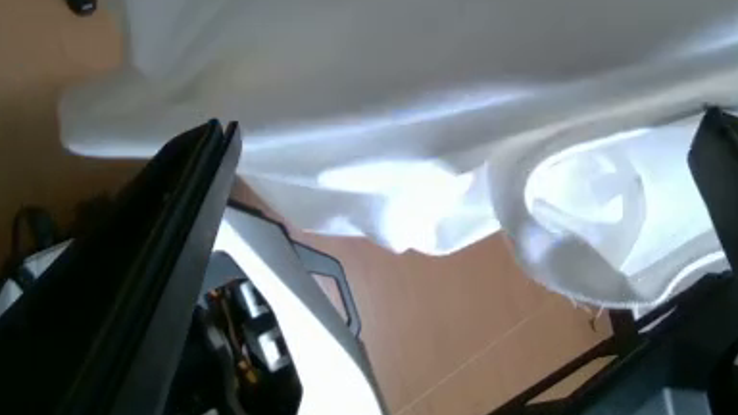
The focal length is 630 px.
farther from viewpoint the spot at x=20, y=66 vs the spot at x=719, y=373:
spot at x=20, y=66
camera-to-spot at x=519, y=314 distance (centimeters):
155
depth to the spot at x=542, y=356 (centimeters):
160
the spot at x=683, y=360 distance to camera (centimeters):
44
closer one (the spot at x=727, y=387, the spot at x=325, y=369):
spot at x=727, y=387
